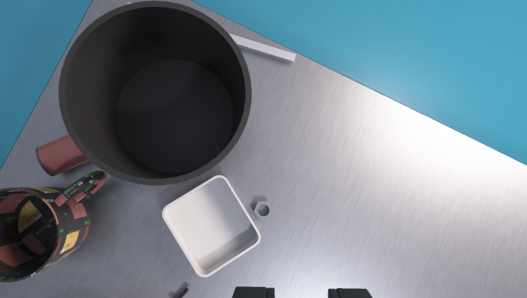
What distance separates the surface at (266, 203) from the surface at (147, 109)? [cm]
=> Approximately 16.4 cm.
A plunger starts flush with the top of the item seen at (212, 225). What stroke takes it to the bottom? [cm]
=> Approximately 2.1 cm.
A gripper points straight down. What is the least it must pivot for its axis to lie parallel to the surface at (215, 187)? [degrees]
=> Approximately 90 deg.
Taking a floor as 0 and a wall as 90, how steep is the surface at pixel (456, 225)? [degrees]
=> Approximately 0 deg.
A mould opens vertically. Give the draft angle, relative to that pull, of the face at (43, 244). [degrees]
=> Approximately 90 deg.
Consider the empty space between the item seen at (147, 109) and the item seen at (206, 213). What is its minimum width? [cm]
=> Approximately 1.0 cm.
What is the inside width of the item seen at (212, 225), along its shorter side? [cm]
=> Approximately 7.1 cm.
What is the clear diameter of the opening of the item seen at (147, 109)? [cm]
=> Approximately 13.6 cm.
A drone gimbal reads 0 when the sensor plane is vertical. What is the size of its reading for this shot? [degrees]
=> Approximately 82 deg.
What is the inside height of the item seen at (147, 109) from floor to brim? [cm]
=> Approximately 11.4 cm.
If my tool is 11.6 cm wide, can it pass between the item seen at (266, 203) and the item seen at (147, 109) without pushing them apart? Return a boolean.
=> False
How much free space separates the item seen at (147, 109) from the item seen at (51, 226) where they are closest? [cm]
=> Approximately 1.6 cm.
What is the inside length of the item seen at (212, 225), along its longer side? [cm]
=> Approximately 8.0 cm.
